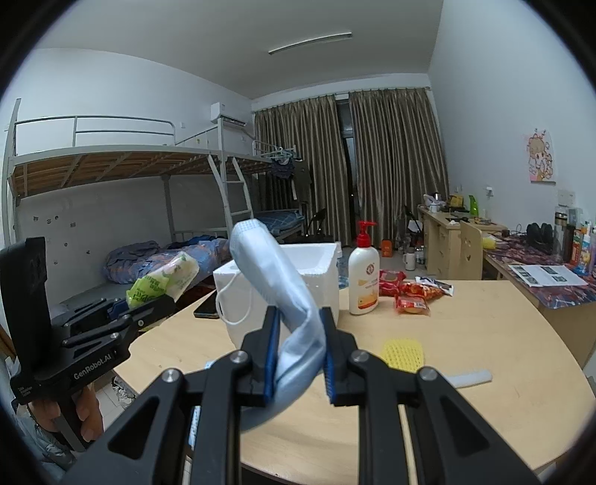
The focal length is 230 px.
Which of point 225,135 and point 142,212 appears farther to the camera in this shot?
point 225,135

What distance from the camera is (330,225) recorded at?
3919mm

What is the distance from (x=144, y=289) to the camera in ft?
0.534

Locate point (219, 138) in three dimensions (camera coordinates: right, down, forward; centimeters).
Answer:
(-75.9, -112.1, 192.1)

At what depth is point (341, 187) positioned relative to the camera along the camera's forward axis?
3690mm

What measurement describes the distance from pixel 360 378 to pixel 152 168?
2470mm

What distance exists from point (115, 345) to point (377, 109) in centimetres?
410.4

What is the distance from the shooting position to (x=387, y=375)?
0.211ft

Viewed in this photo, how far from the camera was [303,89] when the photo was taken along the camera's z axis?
3.452 meters

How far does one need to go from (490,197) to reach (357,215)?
97.45 inches

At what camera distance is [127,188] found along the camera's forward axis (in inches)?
74.97

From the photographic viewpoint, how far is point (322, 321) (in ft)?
0.342

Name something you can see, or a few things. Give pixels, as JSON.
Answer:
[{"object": "foam box", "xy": [320, 261]}]

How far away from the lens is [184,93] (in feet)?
7.852

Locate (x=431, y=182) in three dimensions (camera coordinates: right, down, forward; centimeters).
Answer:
(213.5, -114.8, 308.3)

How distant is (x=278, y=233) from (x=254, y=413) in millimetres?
3224

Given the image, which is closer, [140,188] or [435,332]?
[435,332]

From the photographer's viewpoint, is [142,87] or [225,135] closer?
[142,87]
